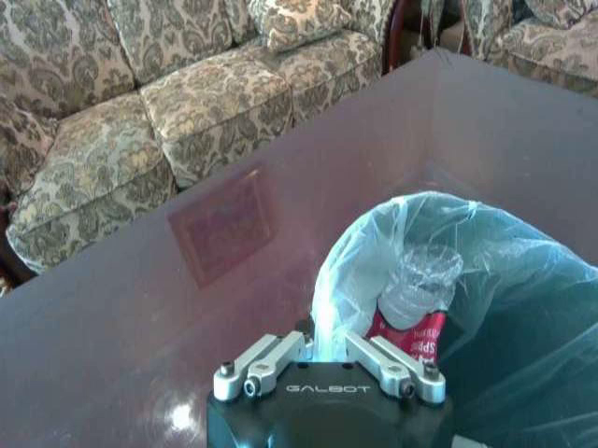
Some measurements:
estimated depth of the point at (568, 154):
720 millimeters
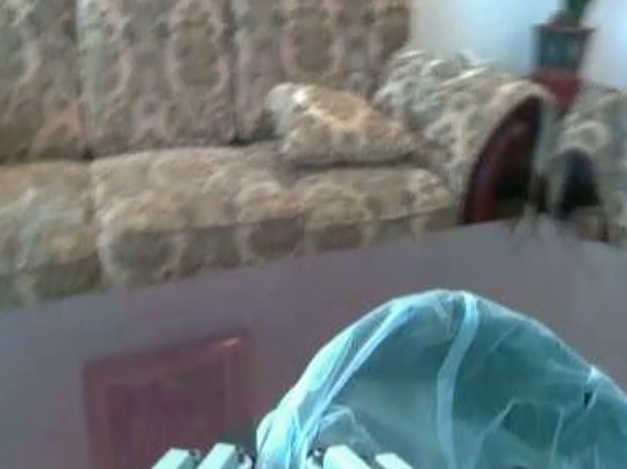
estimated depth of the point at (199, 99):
1861 millimeters
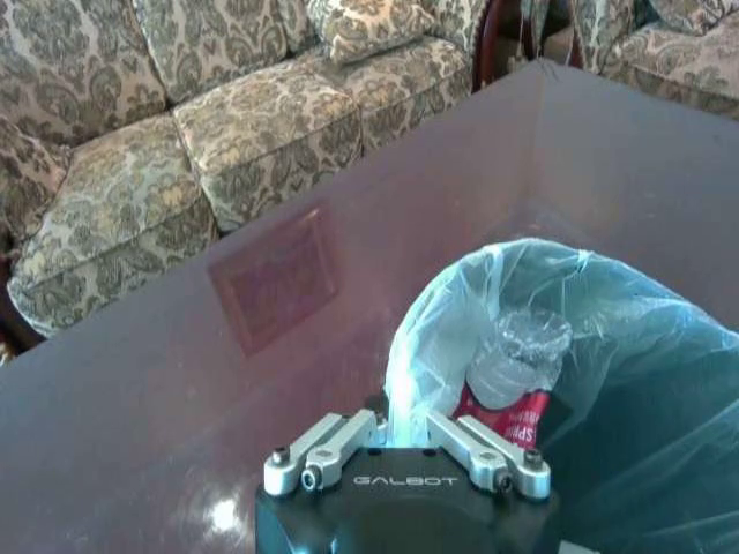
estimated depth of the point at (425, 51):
1454 millimeters
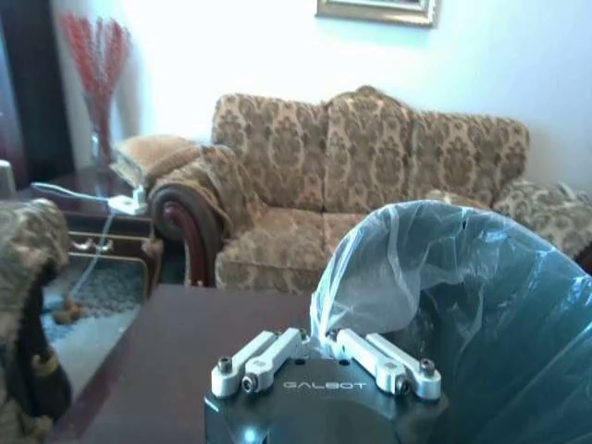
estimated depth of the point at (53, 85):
2044 millimeters
